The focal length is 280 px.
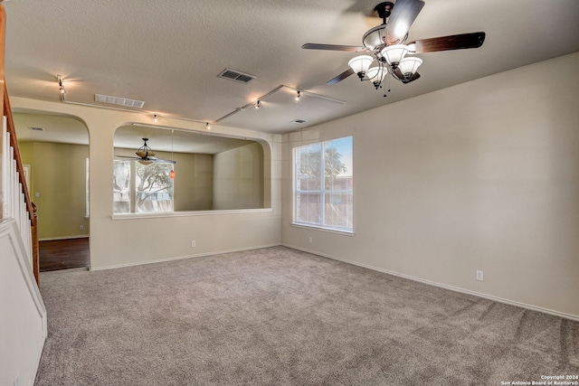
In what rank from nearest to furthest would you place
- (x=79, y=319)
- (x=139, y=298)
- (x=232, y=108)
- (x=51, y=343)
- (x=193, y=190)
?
(x=51, y=343)
(x=79, y=319)
(x=139, y=298)
(x=232, y=108)
(x=193, y=190)

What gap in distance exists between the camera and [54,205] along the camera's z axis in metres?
7.44

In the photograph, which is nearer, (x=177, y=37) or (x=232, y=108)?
(x=177, y=37)

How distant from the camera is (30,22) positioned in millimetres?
2205

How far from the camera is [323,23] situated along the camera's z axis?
226 centimetres

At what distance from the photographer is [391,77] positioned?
3.40 metres

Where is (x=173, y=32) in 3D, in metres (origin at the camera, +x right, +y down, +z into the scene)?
(-0.98, -1.34, 2.39)

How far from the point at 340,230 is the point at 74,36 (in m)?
4.34

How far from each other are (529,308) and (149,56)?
15.3ft

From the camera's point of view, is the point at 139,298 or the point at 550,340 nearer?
the point at 550,340

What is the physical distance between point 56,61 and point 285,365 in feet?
11.7

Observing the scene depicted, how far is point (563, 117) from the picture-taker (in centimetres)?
281

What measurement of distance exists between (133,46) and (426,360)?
3.59 m

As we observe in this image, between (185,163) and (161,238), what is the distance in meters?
1.50

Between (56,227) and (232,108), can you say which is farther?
(56,227)

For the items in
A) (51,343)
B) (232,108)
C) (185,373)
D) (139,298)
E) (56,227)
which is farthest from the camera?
(56,227)

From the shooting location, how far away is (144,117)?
16.0 feet

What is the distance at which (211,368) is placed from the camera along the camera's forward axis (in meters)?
2.03

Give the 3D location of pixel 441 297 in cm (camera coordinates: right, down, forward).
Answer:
(179, 123, 334)

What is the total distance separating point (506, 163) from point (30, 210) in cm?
518

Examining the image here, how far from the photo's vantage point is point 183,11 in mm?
2115

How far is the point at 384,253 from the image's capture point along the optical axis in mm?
4398

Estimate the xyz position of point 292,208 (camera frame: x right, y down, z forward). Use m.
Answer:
(0.07, 0.34, 6.28)
